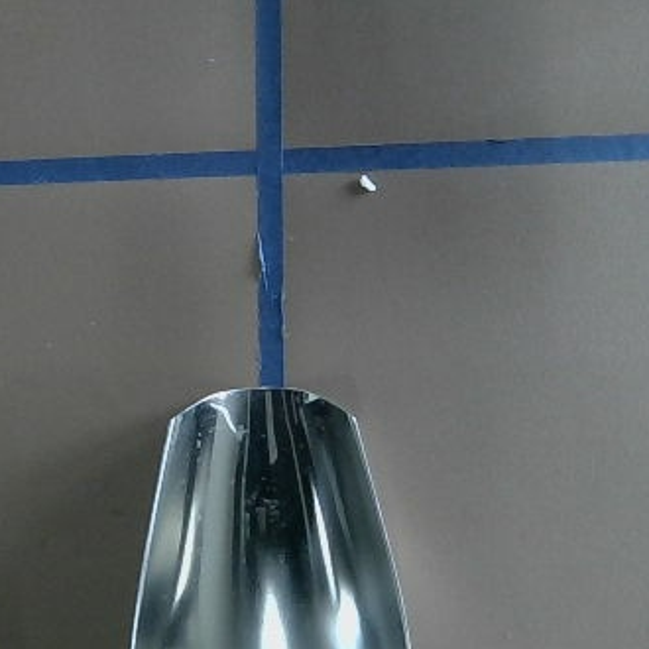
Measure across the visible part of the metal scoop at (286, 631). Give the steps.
Real size: about 9.8 cm
Edges: (132, 631), (408, 631)
Size in pixels = 408 - 132 = 276 px
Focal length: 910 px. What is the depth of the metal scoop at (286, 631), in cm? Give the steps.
Depth = focal length * real size / size in pixels = 910 * 9.8 / 276 = 32.3 cm
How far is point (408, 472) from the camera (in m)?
0.354
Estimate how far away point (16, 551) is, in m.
0.366
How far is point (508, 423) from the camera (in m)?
0.351
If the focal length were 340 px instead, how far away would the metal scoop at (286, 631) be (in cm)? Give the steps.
Depth = focal length * real size / size in pixels = 340 * 9.8 / 276 = 12.1 cm
